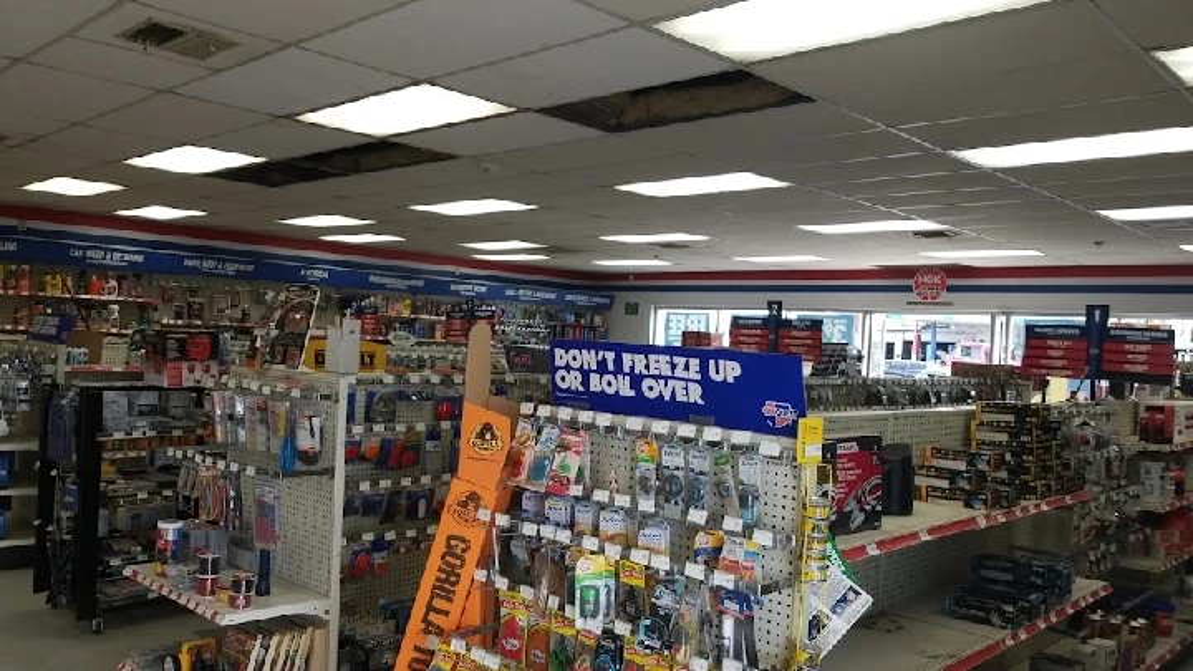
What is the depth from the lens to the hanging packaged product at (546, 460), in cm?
335.2
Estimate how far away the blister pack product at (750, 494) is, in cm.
283.6
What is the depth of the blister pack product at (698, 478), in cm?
295.1
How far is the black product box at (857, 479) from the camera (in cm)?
330.9
